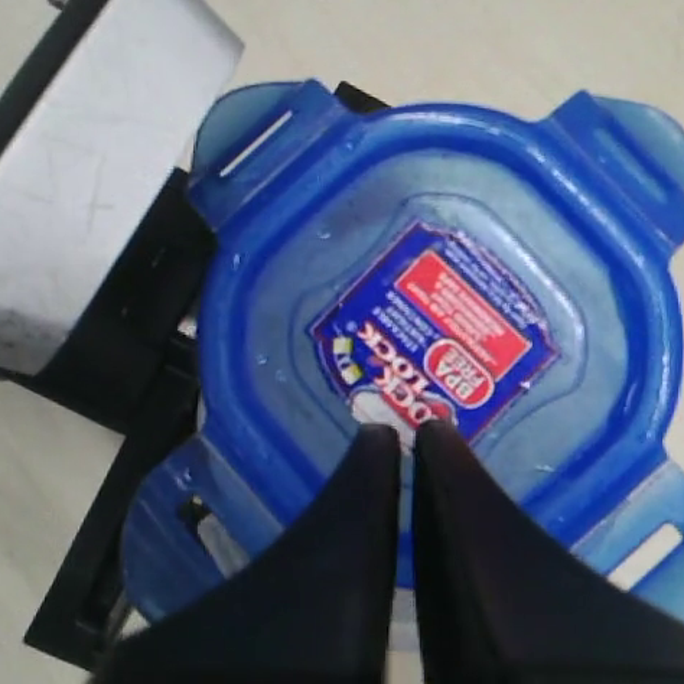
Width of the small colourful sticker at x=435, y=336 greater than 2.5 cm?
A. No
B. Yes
B
